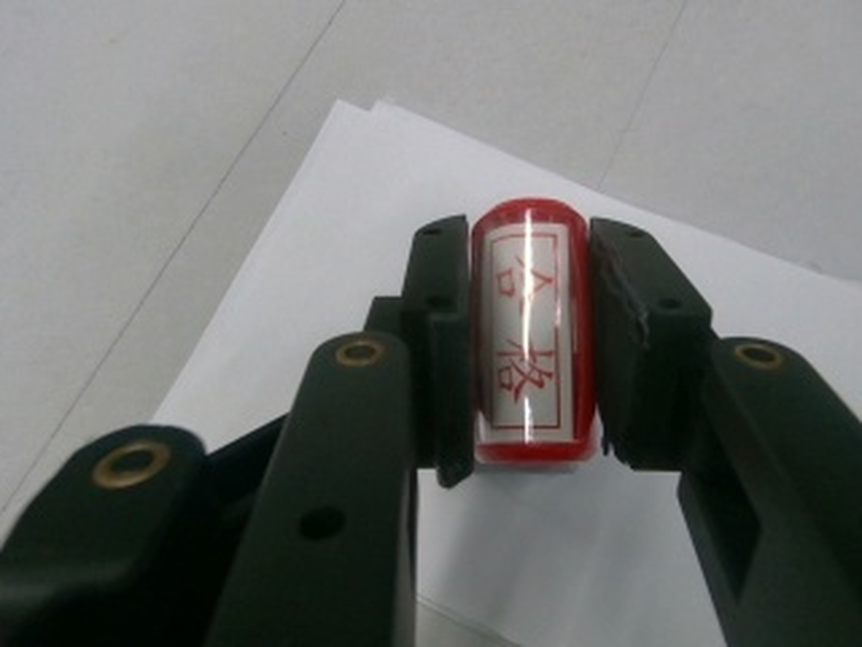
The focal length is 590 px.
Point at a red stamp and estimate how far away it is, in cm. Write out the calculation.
Location: (532, 335)
Endpoints: (533, 198), (533, 465)
Size in pixels = 465 - 198 = 267 px
Actual size ≈ 4.7 cm
Distance from the camera = focal length · actual size / size in pixels = 590 · 4.7 / 267 = 10.4 cm
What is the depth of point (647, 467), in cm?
9.1
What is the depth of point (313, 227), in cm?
14.9
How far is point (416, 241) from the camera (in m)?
0.10
